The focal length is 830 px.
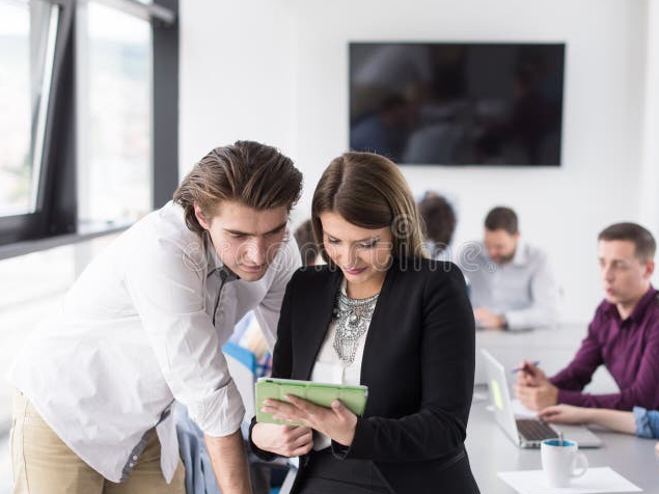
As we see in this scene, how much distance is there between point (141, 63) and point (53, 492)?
4.25m

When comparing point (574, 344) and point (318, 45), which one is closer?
point (574, 344)

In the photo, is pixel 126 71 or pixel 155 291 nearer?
pixel 155 291

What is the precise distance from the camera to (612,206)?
5.45 meters

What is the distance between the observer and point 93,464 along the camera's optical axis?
1.91m

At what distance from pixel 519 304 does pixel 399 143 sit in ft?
5.41

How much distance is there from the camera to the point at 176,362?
5.42 ft

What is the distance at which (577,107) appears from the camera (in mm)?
5483

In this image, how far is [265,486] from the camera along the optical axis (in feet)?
8.51

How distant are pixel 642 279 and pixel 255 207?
1.65m

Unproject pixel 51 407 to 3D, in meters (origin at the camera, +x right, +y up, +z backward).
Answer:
(-0.64, -0.37, -1.90)

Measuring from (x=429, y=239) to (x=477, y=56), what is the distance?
1.97 metres

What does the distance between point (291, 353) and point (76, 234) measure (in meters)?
2.55

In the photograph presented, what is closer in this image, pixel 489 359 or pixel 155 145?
pixel 489 359

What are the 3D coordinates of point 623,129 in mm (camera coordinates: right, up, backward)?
(1940, 778, -5449)

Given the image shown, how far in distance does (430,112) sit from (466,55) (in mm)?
436

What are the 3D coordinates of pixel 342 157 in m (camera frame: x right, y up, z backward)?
(0.03, 0.19, -1.75)

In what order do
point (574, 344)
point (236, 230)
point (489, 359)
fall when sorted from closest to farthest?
point (236, 230) → point (489, 359) → point (574, 344)

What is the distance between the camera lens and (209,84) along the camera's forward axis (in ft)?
18.4

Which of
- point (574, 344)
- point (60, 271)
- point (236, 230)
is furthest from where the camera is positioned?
point (60, 271)

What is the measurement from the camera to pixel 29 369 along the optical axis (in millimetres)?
1938

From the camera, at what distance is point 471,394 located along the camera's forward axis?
166cm

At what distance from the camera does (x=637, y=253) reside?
109 inches
